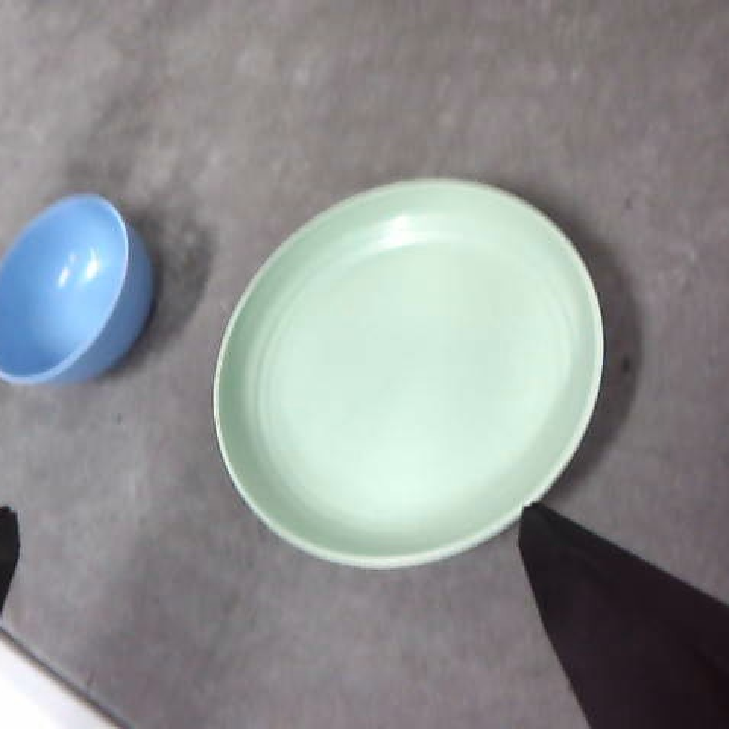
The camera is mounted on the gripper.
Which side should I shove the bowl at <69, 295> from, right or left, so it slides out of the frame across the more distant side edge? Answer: left
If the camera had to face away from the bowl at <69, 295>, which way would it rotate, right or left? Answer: right
